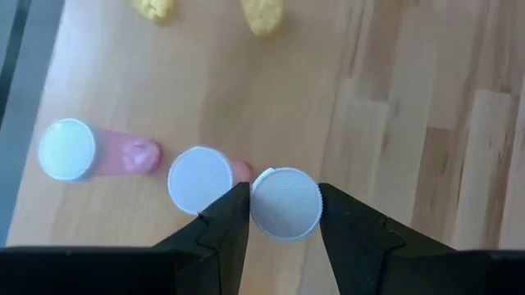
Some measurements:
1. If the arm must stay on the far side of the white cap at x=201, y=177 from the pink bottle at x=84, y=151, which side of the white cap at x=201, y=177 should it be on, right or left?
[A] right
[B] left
A
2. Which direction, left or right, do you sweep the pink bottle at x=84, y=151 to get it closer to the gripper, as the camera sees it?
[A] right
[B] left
A
